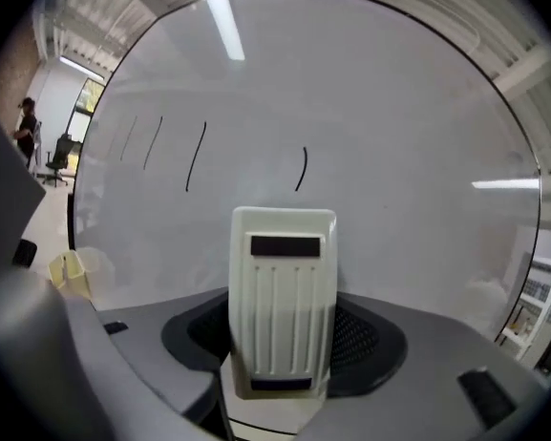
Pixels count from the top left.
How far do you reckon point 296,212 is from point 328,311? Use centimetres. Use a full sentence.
The vector from point 296,212 to point 328,311 has a length of 5.6 centimetres.
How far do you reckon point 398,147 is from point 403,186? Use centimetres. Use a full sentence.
The vector from point 398,147 to point 403,186 has a length of 3.2 centimetres.
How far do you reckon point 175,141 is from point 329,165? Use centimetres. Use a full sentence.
The vector from point 175,141 to point 329,165 has a length of 14.8 centimetres.
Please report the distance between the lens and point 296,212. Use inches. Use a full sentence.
Looking through the camera, point 296,212 is about 2.8 inches away.
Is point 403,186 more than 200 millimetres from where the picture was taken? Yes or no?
no
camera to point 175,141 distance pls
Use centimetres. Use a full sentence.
Point 175,141 appears at a camera distance of 11.8 centimetres.
